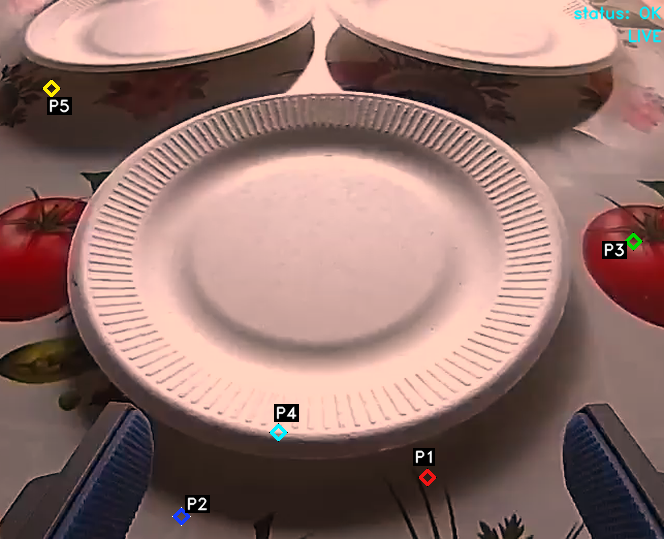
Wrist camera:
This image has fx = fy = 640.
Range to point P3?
0.232 meters

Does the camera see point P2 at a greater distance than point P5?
no

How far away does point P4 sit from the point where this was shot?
0.165 meters

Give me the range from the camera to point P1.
0.168 meters

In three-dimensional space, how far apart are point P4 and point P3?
0.159 meters

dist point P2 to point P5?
0.255 meters

